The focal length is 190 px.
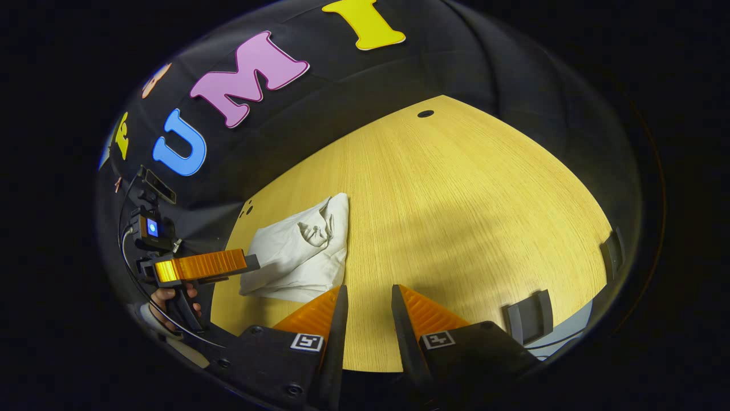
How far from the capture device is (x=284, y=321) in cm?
8.7

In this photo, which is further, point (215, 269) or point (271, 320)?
point (271, 320)

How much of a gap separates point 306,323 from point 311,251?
207mm

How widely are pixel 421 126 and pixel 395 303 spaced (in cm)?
50.3

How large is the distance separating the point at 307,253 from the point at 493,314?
28.9 cm

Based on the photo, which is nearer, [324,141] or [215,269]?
[215,269]

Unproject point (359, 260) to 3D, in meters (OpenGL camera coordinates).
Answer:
(-0.011, -0.093, -0.289)

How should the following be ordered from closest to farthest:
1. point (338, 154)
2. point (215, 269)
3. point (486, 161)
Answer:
point (215, 269) → point (486, 161) → point (338, 154)

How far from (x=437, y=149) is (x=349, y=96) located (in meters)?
0.417

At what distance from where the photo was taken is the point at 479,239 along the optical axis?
202 mm

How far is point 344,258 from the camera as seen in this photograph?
0.983ft

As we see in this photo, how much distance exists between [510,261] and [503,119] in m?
0.700

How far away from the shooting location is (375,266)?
10.47 inches

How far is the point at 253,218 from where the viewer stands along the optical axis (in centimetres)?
70.6

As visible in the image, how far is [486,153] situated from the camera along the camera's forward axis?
27.4cm

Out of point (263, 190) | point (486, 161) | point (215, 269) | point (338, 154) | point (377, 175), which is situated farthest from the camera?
point (263, 190)

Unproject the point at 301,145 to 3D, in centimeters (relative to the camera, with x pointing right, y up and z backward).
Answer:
(-26.6, 30.1, -68.0)

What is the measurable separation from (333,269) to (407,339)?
0.207m

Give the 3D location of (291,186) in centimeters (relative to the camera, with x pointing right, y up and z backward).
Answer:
(-28.9, 10.1, -65.6)

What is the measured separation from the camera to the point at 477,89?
46.8 centimetres

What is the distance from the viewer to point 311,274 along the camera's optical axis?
0.258 metres

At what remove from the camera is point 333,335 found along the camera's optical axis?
7.8 cm

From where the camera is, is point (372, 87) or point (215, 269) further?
point (372, 87)
